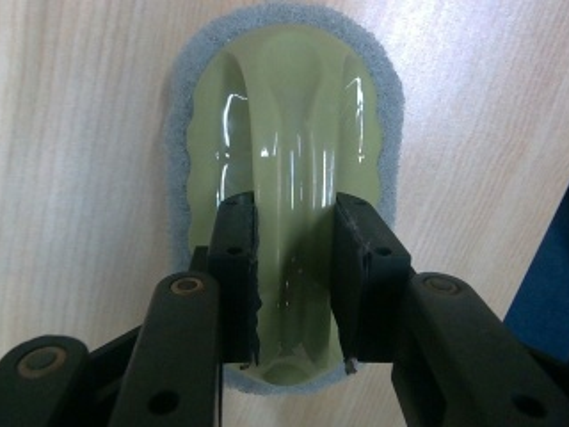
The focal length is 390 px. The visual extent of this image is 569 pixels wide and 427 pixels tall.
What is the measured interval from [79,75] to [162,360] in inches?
4.96

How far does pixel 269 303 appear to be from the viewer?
3.78 inches

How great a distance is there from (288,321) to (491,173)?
0.11 m

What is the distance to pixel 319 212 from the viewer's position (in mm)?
95

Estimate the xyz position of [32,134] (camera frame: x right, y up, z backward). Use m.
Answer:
(-0.098, 0.031, -0.142)

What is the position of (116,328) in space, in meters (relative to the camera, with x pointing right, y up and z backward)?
(-0.073, -0.050, -0.162)

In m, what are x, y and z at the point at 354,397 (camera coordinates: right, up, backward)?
(0.031, -0.083, -0.177)

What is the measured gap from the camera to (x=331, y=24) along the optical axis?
11.8 centimetres

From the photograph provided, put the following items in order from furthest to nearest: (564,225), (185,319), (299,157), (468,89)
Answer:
(564,225) > (468,89) > (299,157) > (185,319)

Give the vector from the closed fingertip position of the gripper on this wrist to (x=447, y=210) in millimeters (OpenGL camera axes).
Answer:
(64, 9, -46)

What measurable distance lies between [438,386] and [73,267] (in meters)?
0.15

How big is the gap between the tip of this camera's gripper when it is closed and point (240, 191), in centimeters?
2.2

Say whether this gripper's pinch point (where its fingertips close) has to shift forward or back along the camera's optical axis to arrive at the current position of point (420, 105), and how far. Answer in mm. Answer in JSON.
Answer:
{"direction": "forward", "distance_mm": 36}

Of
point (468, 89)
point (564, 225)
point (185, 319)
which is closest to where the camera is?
point (185, 319)

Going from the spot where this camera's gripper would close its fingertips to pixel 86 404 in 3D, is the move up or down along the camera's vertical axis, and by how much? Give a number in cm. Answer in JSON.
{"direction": "down", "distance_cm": 2.2}

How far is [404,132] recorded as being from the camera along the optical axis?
0.15 m

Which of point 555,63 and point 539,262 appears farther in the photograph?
point 539,262

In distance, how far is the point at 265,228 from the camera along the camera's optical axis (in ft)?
0.30

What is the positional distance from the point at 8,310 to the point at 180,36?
0.446 ft

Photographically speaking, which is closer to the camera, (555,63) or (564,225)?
(555,63)

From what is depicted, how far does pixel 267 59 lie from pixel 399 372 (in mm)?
73

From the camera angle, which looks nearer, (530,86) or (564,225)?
(530,86)

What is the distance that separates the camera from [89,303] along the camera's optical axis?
0.523ft

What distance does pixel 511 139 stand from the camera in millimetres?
155

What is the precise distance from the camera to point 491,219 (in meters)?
0.16

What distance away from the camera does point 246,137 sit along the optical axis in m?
0.10

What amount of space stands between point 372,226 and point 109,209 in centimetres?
11.1
